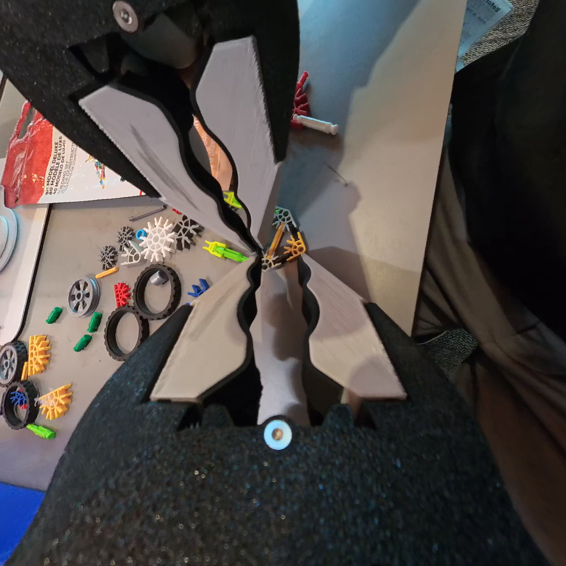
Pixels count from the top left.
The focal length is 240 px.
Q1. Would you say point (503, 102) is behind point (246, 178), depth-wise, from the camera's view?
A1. yes

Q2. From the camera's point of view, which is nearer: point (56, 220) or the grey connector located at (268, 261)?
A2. the grey connector located at (268, 261)

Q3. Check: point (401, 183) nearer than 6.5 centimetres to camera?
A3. no

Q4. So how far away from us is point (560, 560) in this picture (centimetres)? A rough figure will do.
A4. ~16 centimetres

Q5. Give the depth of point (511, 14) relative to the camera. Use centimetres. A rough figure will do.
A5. ~77 centimetres

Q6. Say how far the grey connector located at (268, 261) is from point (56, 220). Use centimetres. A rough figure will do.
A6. ~26 centimetres

